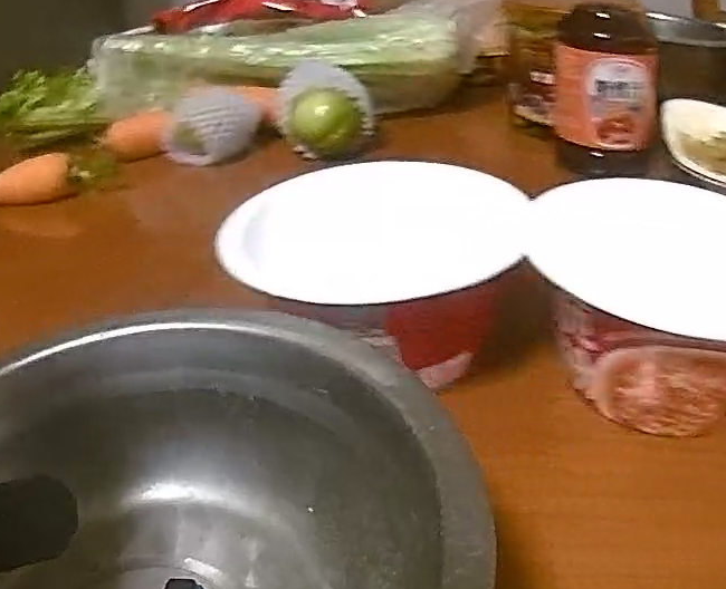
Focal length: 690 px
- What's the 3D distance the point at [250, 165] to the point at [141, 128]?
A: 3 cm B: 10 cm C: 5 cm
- B
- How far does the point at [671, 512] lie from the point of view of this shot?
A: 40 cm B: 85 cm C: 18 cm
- C
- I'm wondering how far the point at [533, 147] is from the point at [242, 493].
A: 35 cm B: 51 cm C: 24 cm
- A
